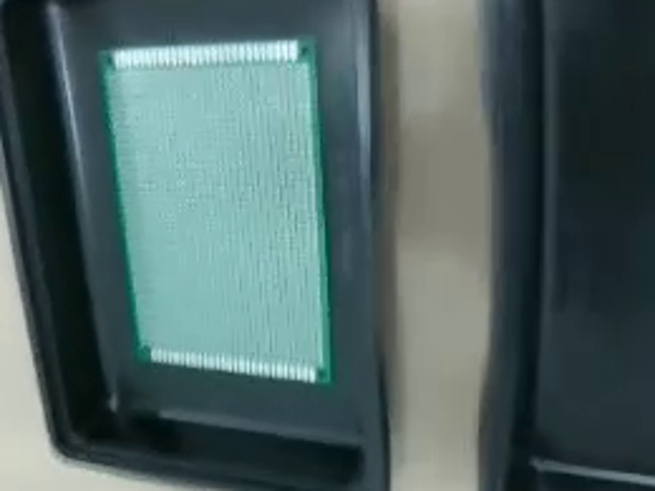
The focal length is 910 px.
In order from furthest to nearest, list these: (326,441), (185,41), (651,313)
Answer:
(326,441)
(185,41)
(651,313)

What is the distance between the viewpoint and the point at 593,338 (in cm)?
28.3

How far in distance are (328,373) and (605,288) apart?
0.339ft

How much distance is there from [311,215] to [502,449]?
99 millimetres

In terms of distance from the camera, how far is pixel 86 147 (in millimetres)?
324

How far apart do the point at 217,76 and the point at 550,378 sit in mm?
147

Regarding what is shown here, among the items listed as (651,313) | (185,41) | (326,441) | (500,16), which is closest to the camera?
(500,16)

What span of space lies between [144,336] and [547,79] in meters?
0.179

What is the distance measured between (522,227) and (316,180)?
7.4 cm

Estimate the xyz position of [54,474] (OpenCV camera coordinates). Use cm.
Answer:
(-12.3, 10.3, 39.1)

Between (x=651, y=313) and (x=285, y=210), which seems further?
(x=285, y=210)

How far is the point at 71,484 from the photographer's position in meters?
0.388

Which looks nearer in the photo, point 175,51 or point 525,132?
point 525,132

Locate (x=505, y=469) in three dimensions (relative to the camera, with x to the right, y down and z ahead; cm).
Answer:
(5.7, 6.9, 27.9)

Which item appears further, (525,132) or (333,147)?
(333,147)

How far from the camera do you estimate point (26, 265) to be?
1.038 ft

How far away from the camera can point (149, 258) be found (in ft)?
1.093

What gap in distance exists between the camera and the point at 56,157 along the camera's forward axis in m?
0.320

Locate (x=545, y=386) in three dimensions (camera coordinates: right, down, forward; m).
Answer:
(0.072, 0.045, 0.293)

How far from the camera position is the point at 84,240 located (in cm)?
33.6

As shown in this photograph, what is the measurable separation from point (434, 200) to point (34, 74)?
14.4 centimetres

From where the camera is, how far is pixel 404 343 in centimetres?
31.0

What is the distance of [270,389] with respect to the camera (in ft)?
1.095
